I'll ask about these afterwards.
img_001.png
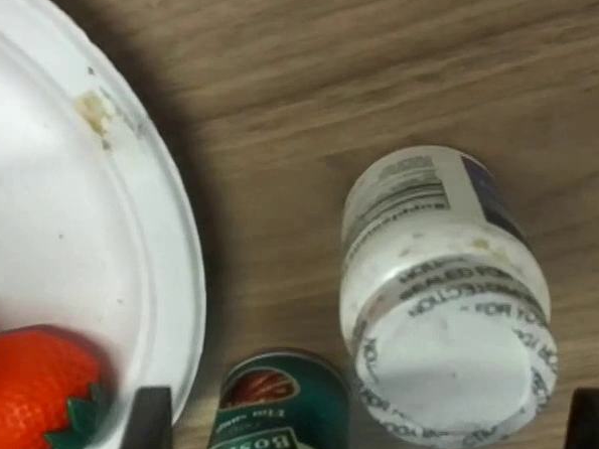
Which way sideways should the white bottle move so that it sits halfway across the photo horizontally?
left
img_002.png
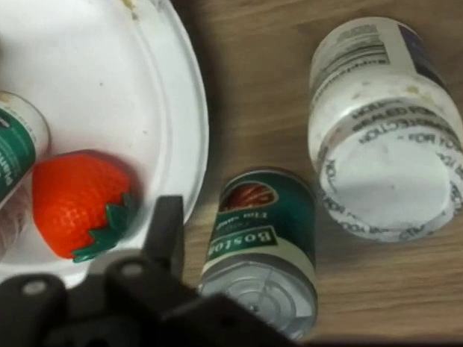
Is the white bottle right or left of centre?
right
